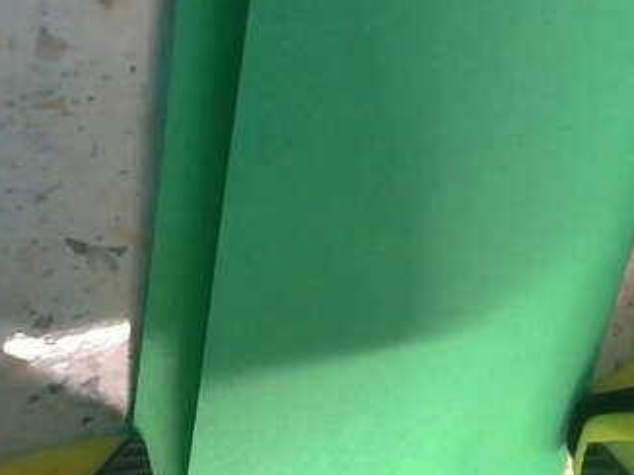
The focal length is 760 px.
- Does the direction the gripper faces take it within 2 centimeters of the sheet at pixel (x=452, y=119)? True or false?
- false
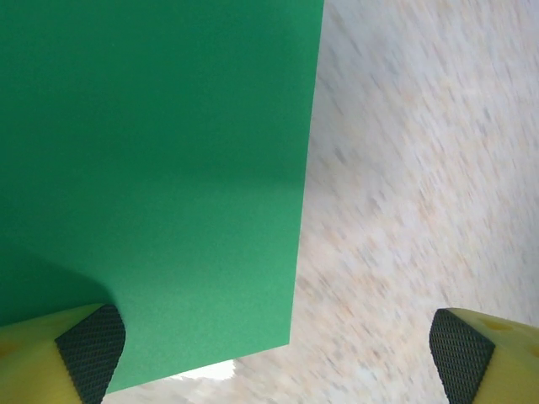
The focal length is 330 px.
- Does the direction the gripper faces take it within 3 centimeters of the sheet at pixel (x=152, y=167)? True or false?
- false
